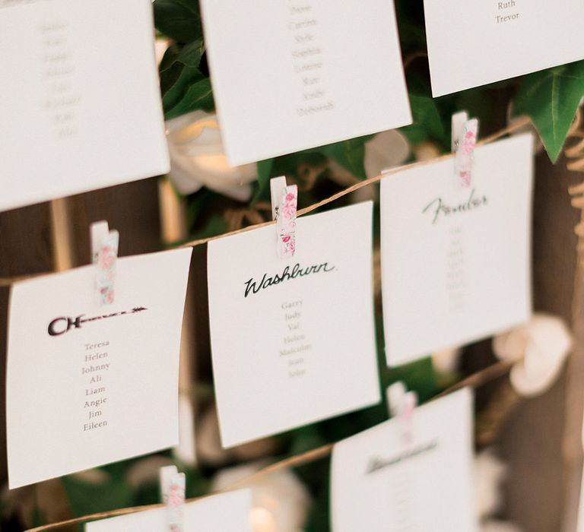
closest to cam between point (388, 320) and point (368, 71)?
A) point (388, 320) B) point (368, 71)
Answer: B
How far is the wooden clothespin near (104, 260) from where the picture was taken?
A) 0.450 metres B) 0.864 metres
Answer: A
How distant is the wooden clothespin near (104, 260) from point (344, 58)?
A) 0.213 metres B) 0.136 metres C) 0.334 metres D) 0.523 metres
Answer: B
Point (97, 75) is how far from point (388, 320)?
A) 0.203 metres B) 0.117 metres
Answer: A
Camera-to-point (344, 58) range?
A) 1.796 metres B) 0.920 metres C) 3.506 metres D) 0.471 metres
Answer: D
From where this photo was taken, how far away is point (97, 75)?
A) 0.208 metres B) 0.101 metres C) 0.886 metres D) 0.429 metres
Answer: D
